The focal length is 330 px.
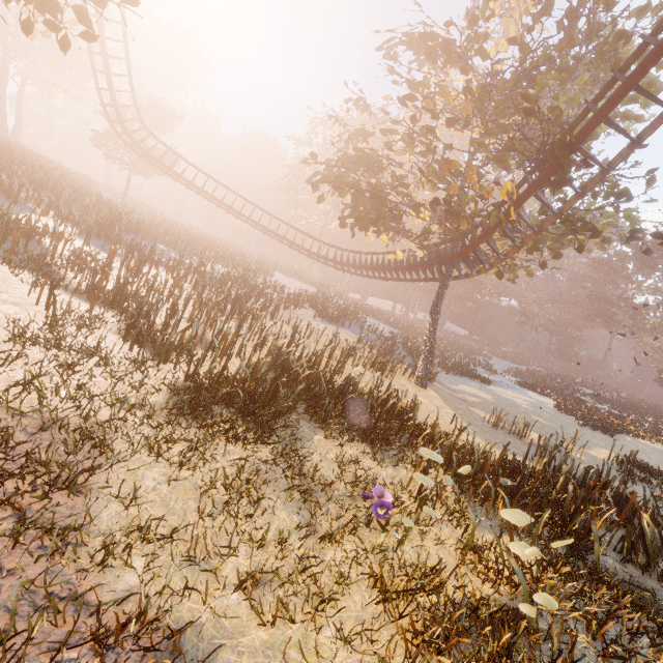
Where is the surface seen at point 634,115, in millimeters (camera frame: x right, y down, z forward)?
(13168, -9387, 14406)

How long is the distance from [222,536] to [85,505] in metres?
1.83

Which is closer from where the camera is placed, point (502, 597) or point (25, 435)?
point (25, 435)

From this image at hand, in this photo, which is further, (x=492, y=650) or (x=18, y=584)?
(x=492, y=650)

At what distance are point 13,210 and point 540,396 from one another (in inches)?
1488

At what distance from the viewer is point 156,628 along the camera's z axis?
3371mm

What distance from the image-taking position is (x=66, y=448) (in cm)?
464

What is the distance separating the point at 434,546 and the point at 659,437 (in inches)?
1033

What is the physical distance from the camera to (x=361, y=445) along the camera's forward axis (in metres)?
9.29

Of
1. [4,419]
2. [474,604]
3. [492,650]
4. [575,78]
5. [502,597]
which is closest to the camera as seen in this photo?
[492,650]

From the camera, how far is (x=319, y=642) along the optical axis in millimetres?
3754

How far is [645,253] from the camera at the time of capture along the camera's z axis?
1666cm

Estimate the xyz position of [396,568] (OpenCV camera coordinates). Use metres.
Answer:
(1.11, 4.06, 5.69)

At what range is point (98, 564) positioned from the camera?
3.54 m

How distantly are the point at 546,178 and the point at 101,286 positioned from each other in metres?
14.7

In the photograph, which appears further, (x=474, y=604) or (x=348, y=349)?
(x=348, y=349)

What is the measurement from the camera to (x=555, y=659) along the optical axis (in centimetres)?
434

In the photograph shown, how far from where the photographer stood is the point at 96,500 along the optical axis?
14.0 ft

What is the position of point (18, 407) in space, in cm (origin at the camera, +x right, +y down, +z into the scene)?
(-477, 116, 504)

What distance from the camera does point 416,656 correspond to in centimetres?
359

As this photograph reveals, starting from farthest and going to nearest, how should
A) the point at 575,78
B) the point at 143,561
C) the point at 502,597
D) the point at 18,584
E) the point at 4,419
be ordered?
the point at 575,78, the point at 502,597, the point at 4,419, the point at 143,561, the point at 18,584

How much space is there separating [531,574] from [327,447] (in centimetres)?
470

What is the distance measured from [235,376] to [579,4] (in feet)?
66.2
